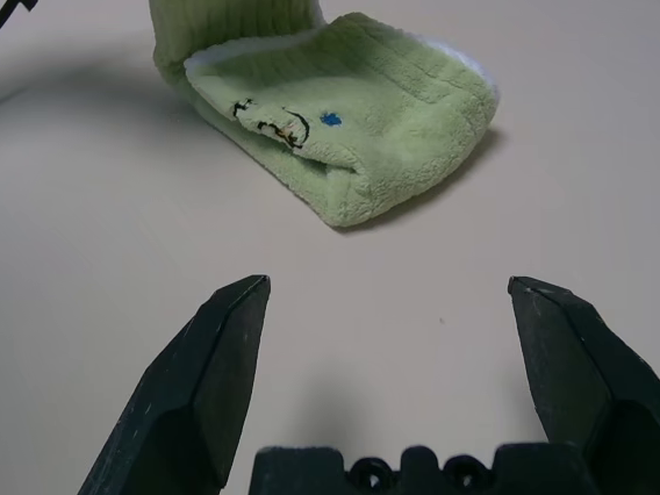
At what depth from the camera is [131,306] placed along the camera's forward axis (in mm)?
194

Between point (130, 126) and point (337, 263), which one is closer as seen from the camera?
point (337, 263)

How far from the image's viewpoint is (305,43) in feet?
0.915

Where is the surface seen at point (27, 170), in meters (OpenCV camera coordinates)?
(-0.165, -0.042, 0.253)

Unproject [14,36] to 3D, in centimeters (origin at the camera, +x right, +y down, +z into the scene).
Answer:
(-24.2, -16.2, 35.7)

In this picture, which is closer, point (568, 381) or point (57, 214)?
point (568, 381)

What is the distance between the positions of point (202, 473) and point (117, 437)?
0.019 metres

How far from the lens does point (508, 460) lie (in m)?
0.060

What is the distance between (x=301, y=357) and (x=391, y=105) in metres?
0.153

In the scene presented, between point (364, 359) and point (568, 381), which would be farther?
point (364, 359)

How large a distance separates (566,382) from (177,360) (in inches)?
3.00

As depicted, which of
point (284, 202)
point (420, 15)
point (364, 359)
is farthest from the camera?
point (420, 15)

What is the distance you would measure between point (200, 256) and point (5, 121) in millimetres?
176

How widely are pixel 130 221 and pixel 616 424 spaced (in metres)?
0.215

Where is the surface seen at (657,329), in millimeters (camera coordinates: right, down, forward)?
(137, 34, 187)

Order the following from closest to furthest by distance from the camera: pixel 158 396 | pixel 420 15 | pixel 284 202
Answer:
pixel 158 396 < pixel 284 202 < pixel 420 15

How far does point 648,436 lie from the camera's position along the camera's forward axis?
0.233ft

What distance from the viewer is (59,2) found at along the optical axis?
15.70 inches

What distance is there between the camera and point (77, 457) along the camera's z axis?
15.3 centimetres

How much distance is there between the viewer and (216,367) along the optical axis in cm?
8.7

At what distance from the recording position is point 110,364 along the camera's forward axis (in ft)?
0.579

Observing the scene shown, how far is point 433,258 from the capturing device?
212 millimetres

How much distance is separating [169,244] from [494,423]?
15.9 centimetres
